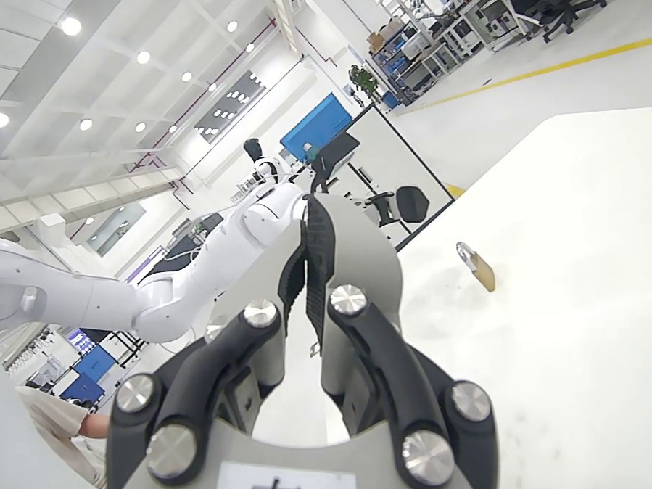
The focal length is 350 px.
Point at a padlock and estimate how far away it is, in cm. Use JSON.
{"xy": [476, 265], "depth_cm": 41.1}
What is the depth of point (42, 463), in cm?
34.9
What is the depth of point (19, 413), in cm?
36.6
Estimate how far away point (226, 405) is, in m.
0.073
